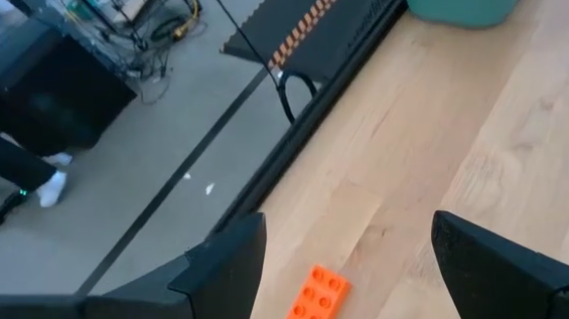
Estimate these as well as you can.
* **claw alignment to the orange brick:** left: 2 cm, down: 13 cm
